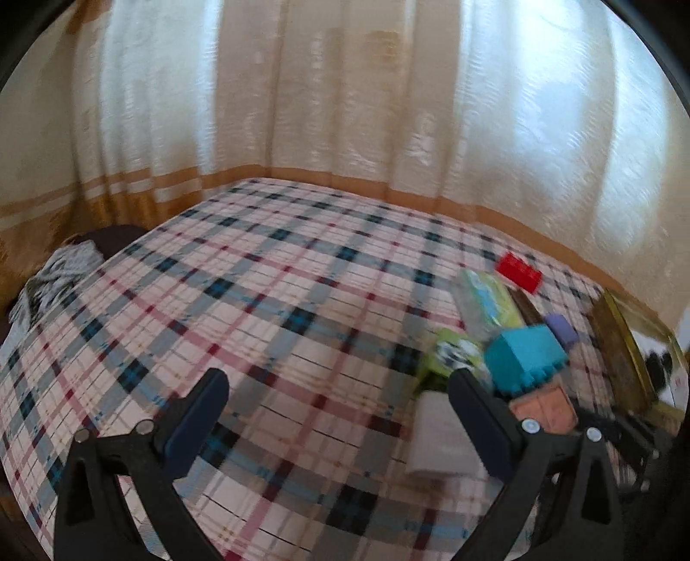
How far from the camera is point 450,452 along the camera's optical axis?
10.7 centimetres

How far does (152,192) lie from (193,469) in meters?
0.618

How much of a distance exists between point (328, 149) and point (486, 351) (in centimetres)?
38.0

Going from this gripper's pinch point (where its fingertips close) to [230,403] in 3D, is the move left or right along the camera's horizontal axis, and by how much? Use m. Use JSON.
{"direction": "left", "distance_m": 0.064}

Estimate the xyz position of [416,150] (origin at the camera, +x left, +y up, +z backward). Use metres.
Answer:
(-0.118, 0.216, -0.339)

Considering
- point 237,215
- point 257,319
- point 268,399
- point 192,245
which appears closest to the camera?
point 268,399

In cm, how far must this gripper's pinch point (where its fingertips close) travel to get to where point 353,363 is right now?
4.6

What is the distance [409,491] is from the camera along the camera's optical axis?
108 mm

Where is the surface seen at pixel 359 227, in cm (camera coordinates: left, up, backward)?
(-2.8, 8.6, -32.6)

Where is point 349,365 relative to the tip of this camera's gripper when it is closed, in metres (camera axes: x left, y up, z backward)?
(-0.008, -0.012, -0.041)

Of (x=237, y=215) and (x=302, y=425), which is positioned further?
(x=237, y=215)

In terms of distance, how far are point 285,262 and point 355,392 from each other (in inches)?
5.80

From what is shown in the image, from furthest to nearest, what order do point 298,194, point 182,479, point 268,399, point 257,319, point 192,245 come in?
point 298,194 → point 192,245 → point 257,319 → point 268,399 → point 182,479

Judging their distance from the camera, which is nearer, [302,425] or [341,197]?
[302,425]

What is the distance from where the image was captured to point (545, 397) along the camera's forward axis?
0.425 feet

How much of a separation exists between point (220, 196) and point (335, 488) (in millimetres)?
429

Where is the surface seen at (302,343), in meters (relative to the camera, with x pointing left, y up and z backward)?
(0.025, -0.034, -0.182)

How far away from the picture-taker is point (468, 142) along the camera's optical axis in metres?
0.297

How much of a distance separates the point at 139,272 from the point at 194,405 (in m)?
0.228

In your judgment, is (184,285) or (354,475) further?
(184,285)

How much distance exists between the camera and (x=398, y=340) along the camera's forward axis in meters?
0.192

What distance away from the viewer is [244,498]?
98mm

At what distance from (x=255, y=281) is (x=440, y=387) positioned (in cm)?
17.3

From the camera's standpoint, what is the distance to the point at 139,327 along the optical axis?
0.556ft

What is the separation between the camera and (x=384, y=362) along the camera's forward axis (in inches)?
6.93

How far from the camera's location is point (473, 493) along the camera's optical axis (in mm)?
103

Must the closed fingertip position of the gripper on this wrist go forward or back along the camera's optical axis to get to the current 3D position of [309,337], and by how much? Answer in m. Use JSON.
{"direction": "forward", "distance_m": 0.055}
